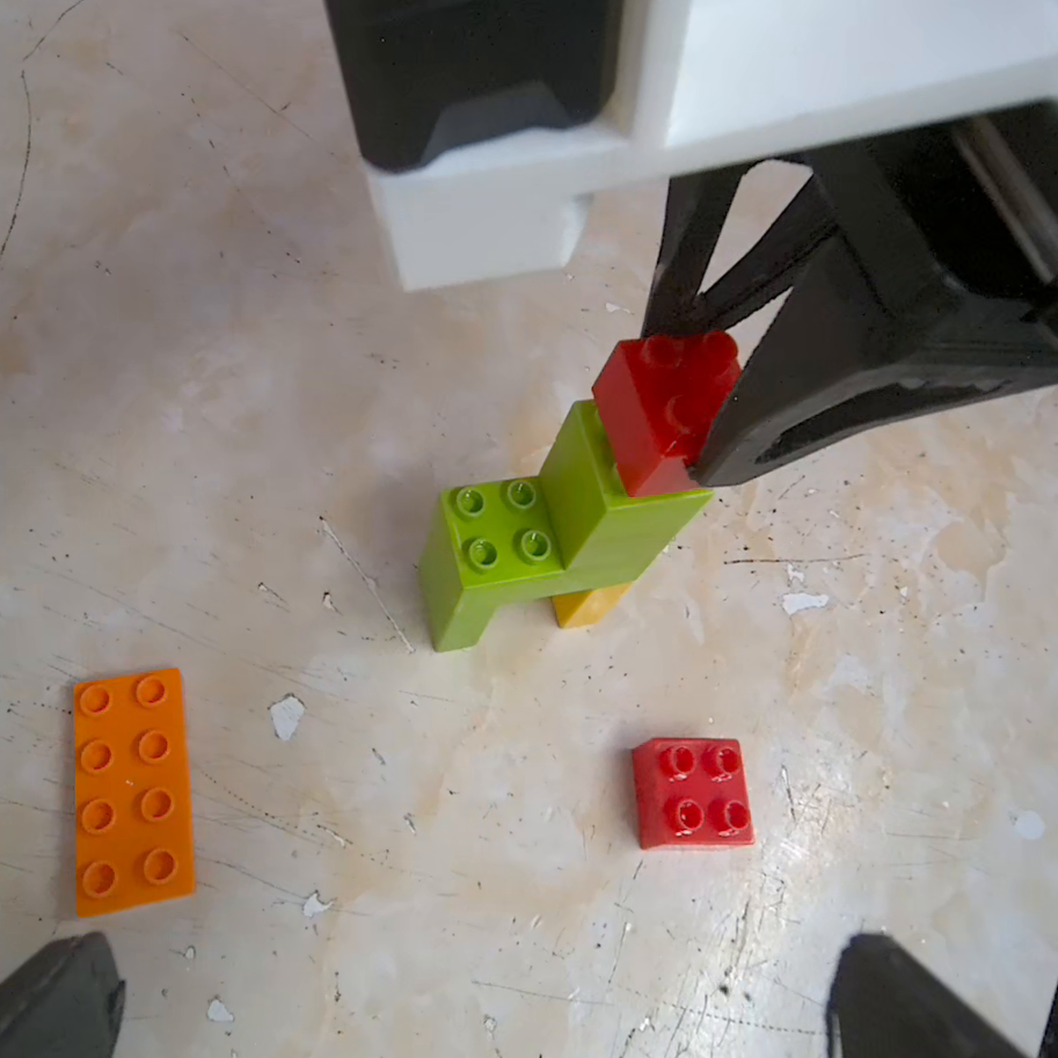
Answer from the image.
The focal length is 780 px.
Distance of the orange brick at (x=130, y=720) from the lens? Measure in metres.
0.239
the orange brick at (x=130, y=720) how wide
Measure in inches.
1.3
